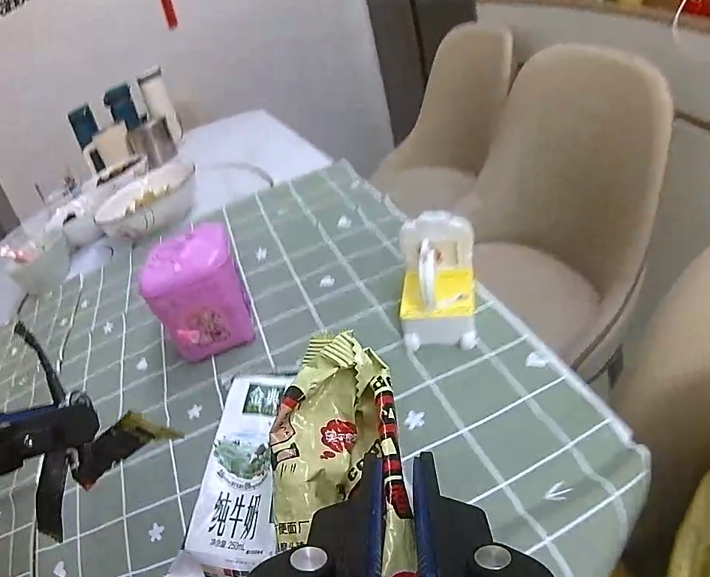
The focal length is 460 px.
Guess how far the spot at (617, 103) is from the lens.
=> 675 millimeters.
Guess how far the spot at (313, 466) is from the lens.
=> 128 millimeters.
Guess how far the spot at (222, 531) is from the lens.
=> 232 millimeters.
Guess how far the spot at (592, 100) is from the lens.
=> 722 millimeters.
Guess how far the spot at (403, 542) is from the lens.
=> 100 millimeters.
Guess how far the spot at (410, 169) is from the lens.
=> 1409 millimeters.
